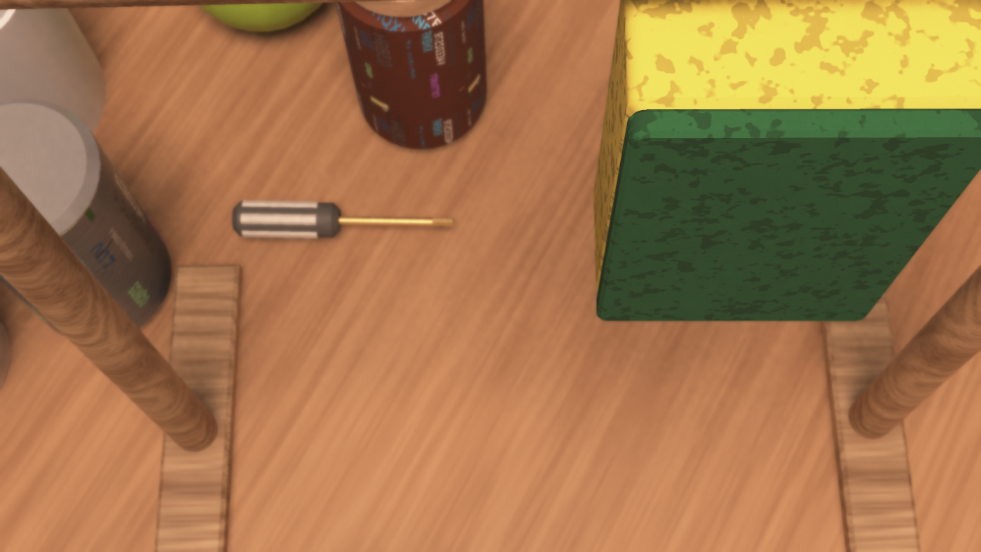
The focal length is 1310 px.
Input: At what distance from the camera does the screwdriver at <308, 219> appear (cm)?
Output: 61.1 cm
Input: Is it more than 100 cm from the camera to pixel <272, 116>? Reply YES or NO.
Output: NO
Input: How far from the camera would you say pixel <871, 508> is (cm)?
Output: 56.4 cm
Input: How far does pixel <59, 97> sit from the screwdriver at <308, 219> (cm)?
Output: 12.8 cm
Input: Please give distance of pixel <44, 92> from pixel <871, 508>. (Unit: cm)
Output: 41.2 cm
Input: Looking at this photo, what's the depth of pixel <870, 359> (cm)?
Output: 58.8 cm
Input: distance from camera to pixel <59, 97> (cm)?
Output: 60.5 cm
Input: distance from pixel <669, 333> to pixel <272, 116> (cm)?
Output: 22.3 cm
